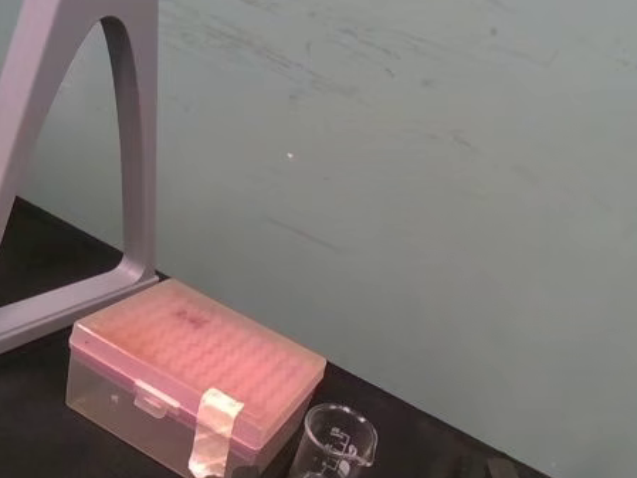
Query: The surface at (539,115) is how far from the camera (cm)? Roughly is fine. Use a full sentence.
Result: The camera is separated from the surface at (539,115) by 58 cm.
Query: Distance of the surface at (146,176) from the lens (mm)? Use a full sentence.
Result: The distance between the lens and the surface at (146,176) is 376 mm.
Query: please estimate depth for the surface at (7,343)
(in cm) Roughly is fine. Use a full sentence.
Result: From where the picture was taken, the surface at (7,343) is about 32 cm away.
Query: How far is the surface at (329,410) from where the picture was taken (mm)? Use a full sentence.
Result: The estimated depth of the surface at (329,410) from the camera is 289 mm.
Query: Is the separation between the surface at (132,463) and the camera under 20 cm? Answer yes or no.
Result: No.
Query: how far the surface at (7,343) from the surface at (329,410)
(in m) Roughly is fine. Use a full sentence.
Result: The direct distance between the surface at (7,343) and the surface at (329,410) works out to 0.19 m.
